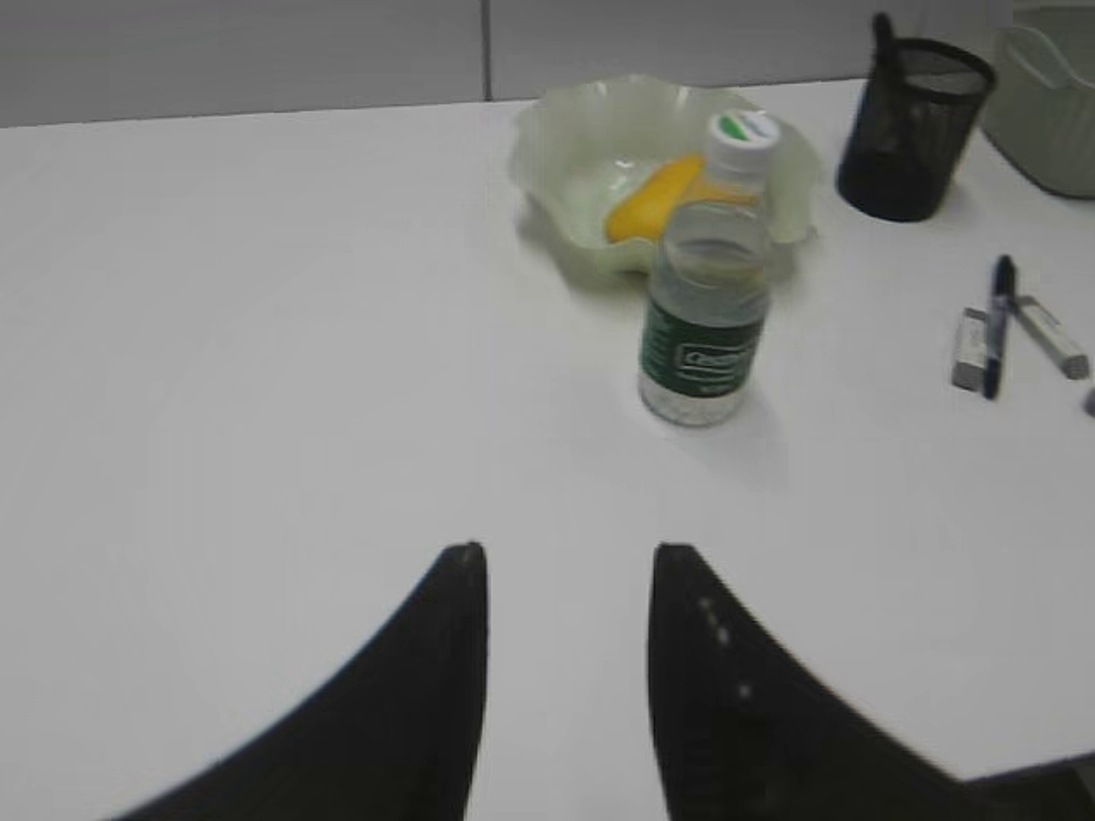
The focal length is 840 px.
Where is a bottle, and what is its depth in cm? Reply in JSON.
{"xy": [709, 286], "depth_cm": 39.8}
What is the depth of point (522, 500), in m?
0.427
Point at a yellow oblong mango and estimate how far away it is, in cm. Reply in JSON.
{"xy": [644, 212], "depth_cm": 53.5}
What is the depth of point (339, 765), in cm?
6.8
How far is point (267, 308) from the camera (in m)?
0.515
